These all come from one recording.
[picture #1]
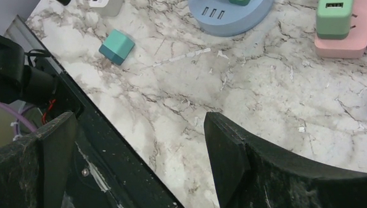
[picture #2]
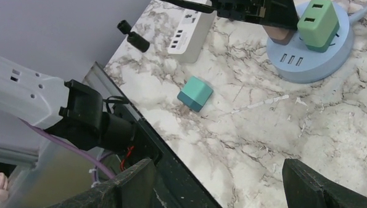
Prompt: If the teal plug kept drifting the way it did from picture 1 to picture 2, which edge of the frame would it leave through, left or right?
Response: right

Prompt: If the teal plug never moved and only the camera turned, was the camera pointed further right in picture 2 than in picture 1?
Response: no

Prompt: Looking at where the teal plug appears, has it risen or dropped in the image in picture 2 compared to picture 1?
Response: dropped

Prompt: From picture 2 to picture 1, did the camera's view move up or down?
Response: down

